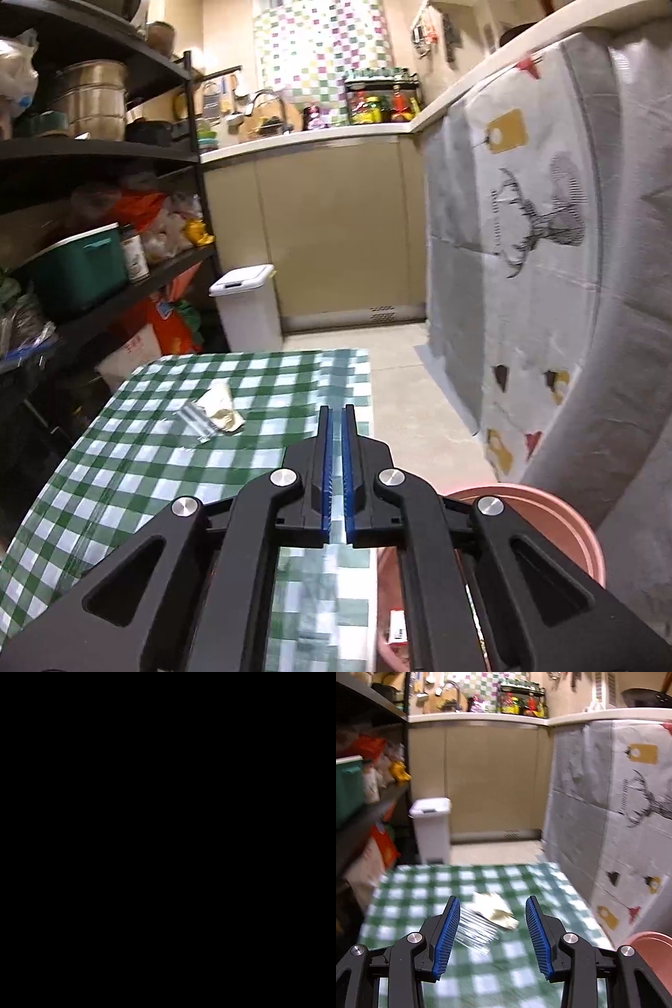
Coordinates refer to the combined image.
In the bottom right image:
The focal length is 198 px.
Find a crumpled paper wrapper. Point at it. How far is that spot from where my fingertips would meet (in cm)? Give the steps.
Where the fingertips would meet: at (493, 902), depth ≈ 13.1 cm
Crumpled paper wrapper: at (497, 910), depth ≈ 36.7 cm
Forward = object depth - fingertip depth = 36.7 - 13.1 = 23.6 cm
Right of the fingertips ≈ 0.6 cm
Down from the fingertips ≈ 7.9 cm
Distance = sqrt(forward^2 + right^2 + down^2) = sqrt(23.6^2 + 0.6^2 + 7.9^2) = 24.9 cm
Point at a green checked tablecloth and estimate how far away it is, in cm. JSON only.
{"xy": [417, 899], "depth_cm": 40.7}
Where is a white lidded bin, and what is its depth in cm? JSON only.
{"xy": [431, 828], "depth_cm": 91.6}
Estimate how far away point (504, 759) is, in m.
1.06
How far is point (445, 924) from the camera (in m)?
0.09
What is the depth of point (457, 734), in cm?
93.5
